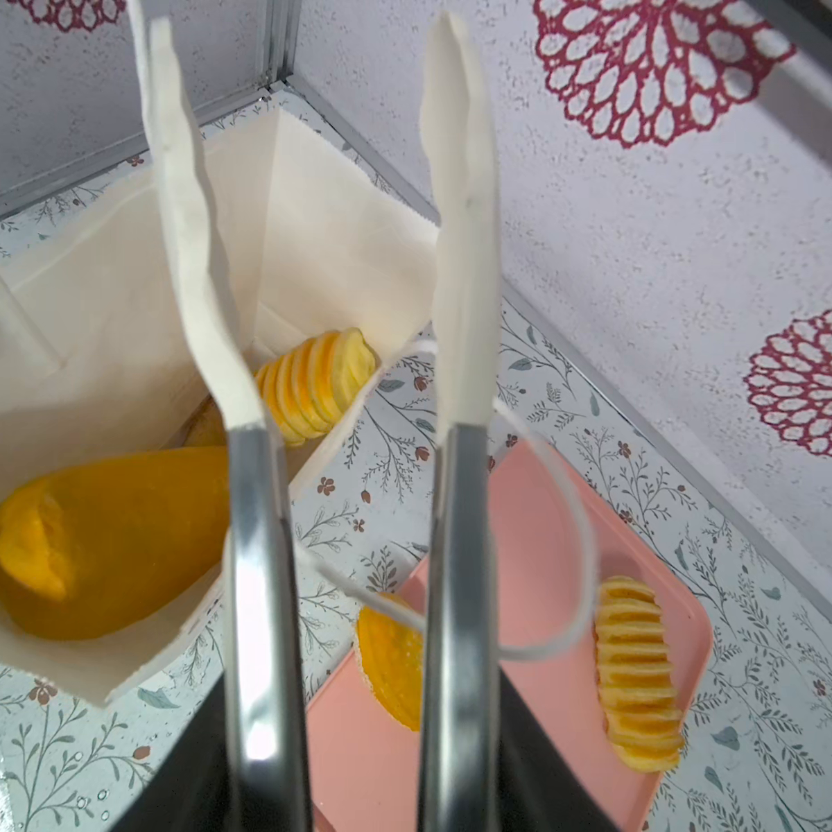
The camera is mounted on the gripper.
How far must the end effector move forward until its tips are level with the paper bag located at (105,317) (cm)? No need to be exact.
14 cm
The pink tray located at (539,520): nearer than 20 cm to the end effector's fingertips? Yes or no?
no
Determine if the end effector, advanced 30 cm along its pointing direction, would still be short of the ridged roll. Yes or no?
no
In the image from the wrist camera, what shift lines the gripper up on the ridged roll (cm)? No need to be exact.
right by 24 cm, down by 29 cm
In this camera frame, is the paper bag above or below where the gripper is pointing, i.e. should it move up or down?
up
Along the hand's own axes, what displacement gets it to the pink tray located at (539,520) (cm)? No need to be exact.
right by 18 cm, down by 23 cm, forward by 31 cm
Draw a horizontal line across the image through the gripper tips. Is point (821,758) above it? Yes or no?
no
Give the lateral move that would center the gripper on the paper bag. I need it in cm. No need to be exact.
left by 11 cm
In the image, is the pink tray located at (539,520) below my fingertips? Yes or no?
no
